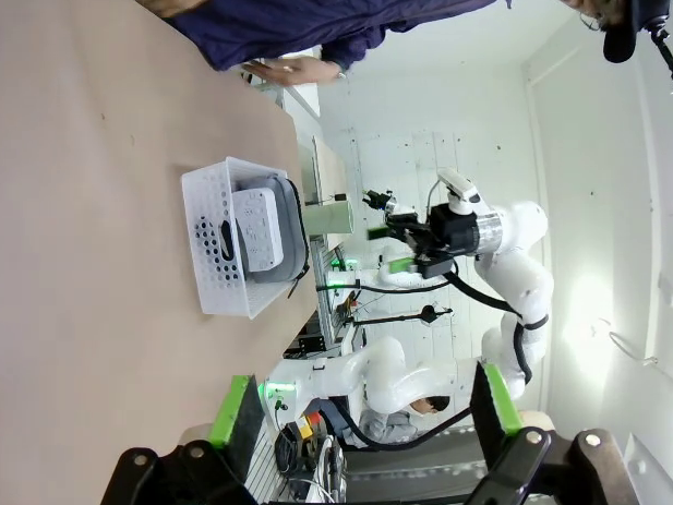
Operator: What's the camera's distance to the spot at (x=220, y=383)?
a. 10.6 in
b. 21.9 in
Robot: b
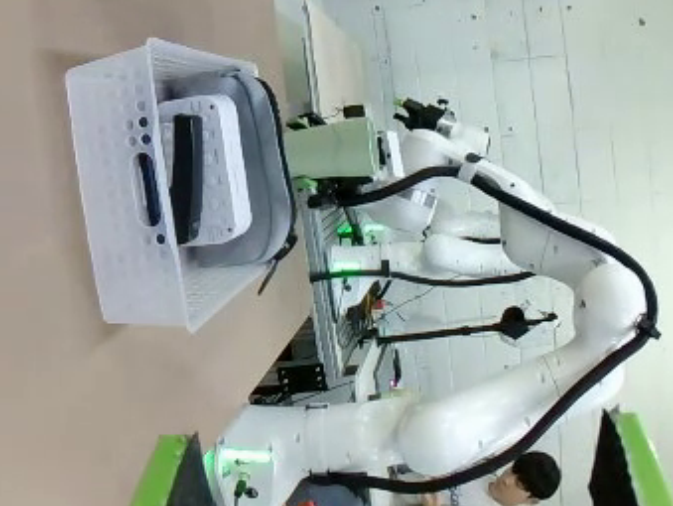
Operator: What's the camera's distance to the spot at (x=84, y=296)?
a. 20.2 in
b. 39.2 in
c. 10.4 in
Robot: a
